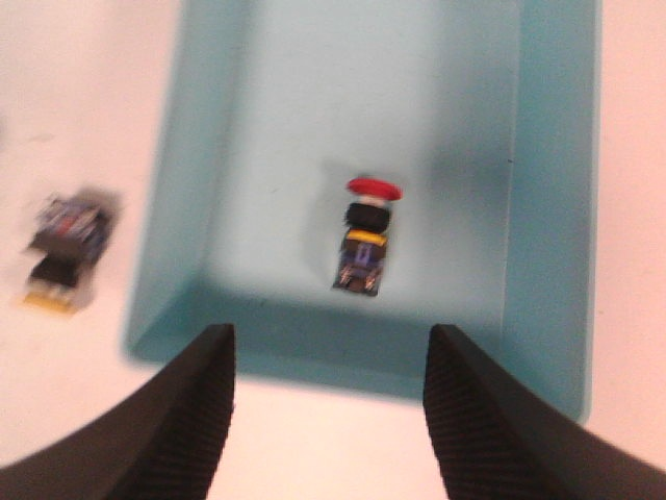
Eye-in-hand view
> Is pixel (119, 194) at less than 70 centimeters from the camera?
yes
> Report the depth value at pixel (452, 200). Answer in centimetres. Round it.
37
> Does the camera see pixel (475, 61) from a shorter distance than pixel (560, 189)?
no
